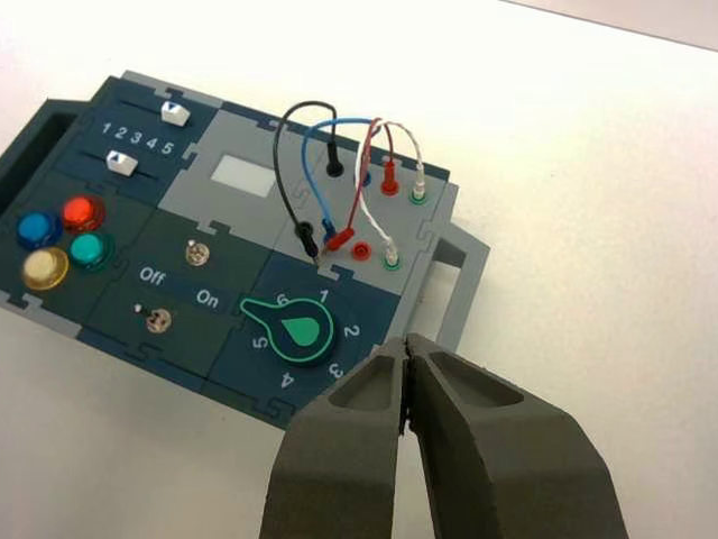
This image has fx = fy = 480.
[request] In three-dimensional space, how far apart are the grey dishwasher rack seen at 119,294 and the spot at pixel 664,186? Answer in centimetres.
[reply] Can't see any grey dishwasher rack
[request] Find the distance between the green knob seen at 301,330 and the camera. Answer in centimetres.
[reply] Approx. 30.5 centimeters
[request] Give the depth of the spot at pixel 281,72 relative to the camera. Answer in centimetres.
[reply] Approx. 52.7 centimeters
